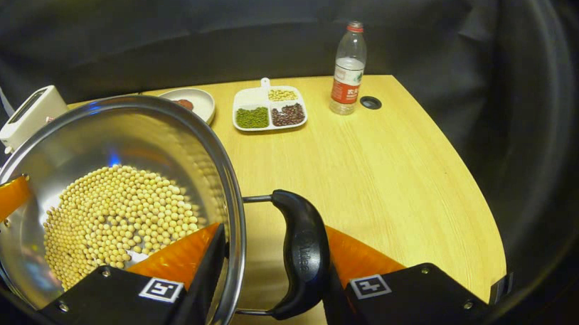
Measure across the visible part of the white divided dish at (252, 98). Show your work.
Actual size: about 16.2 cm
Edges: (233, 106), (303, 101)
Apparent size = sqrt((303 - 233)^2 + (106 - 101)^2) = 70 px
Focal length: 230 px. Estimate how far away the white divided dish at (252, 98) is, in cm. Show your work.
Depth = focal length * actual size / apparent size = 230 * 16.2 / 70 = 53.2 cm
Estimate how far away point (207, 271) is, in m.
0.081
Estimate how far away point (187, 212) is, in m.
0.170
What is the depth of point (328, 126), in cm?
46.4
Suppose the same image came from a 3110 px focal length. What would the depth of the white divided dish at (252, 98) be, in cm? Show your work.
Depth = focal length * actual size / apparent size = 3110 * 16.2 / 70 = 719.7 cm
